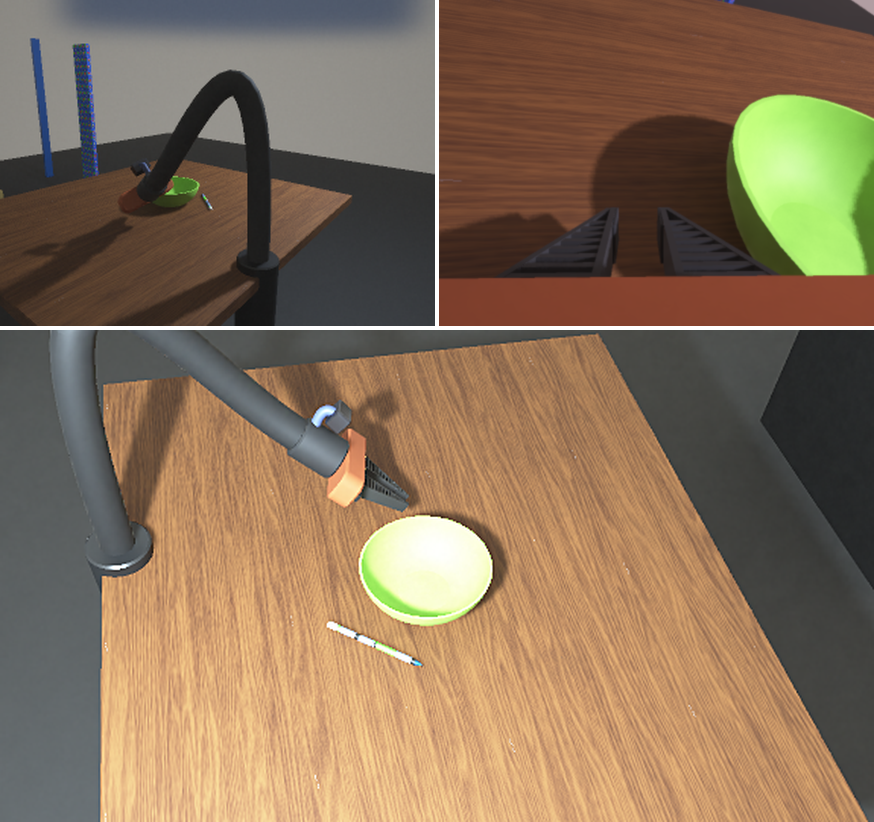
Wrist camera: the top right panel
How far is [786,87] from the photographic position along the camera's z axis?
1.254 feet

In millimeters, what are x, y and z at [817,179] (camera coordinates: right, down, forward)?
(123, 13, 254)

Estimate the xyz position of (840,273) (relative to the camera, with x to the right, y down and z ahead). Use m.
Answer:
(0.114, 0.069, 0.208)

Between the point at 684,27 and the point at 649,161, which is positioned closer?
the point at 649,161

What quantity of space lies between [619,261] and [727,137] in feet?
0.50

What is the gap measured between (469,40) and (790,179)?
0.927ft

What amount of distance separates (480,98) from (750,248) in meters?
0.20

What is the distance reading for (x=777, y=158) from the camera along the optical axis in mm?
246

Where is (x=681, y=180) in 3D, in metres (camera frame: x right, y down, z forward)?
(0.017, 0.013, 0.227)

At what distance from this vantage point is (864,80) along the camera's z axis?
472 millimetres

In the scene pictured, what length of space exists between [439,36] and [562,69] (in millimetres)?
100

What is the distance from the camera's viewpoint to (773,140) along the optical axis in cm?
24.1

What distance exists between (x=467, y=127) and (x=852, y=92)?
440mm

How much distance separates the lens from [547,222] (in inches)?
6.89

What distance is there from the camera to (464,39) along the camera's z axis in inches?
10.44

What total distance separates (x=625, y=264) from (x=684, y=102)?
0.562ft

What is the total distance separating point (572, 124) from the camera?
23.4 cm

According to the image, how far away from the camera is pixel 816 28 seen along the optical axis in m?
0.58

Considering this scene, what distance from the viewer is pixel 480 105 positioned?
220 mm
